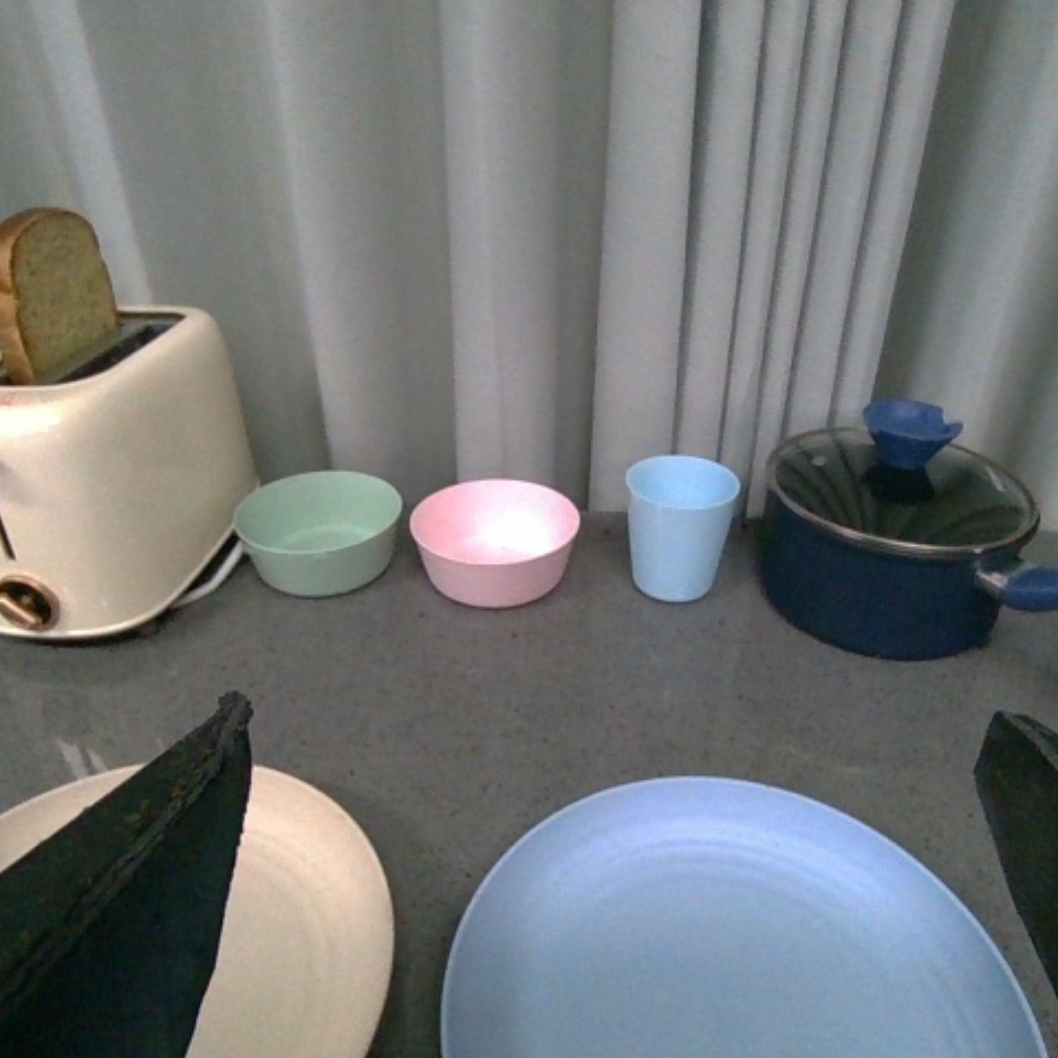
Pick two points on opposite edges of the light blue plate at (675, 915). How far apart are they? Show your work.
Physical span: about 21.0 cm
Edge pixels: (463, 918), (973, 918)
Span in pixels = 973 - 463 = 510 px
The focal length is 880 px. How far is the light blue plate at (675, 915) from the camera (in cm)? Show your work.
Distance from the camera = focal length * physical span / span in pixels = 880 * 21.0 / 510 = 36.2 cm
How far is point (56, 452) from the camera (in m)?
0.479
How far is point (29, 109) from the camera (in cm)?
60.5
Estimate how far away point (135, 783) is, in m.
0.082
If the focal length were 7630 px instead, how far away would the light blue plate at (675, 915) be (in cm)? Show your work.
Distance from the camera = focal length * physical span / span in pixels = 7630 * 21.0 / 510 = 314.2 cm
